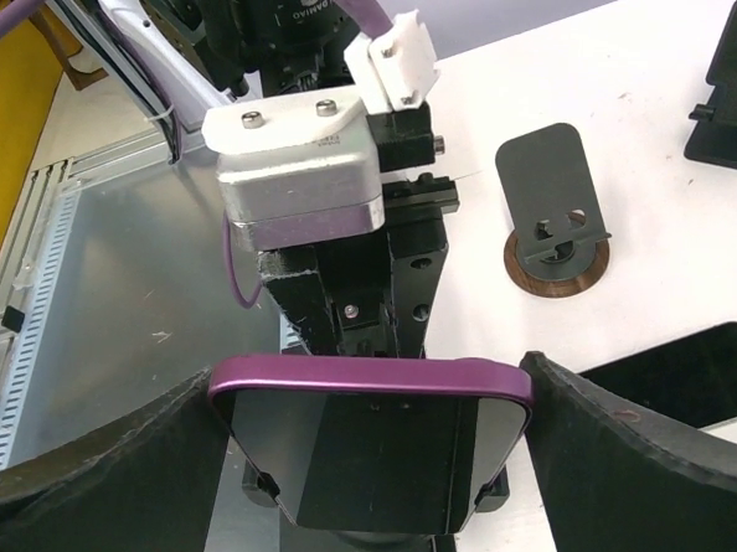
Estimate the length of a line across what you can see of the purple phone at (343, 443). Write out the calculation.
True size: about 6.9 cm
Endpoints: (238, 441), (511, 448)
Size in pixels = sqrt((511 - 238)^2 + (448 - 441)^2) = 273 px
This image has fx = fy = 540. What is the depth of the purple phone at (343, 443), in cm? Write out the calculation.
Depth = focal length * true size / size in pixels = 540 * 6.9 / 273 = 13.6 cm
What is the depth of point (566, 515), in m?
0.11
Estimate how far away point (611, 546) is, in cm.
8.9
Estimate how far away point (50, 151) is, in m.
2.32
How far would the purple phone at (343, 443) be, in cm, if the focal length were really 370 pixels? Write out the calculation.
Depth = focal length * true size / size in pixels = 370 * 6.9 / 273 = 9.4 cm
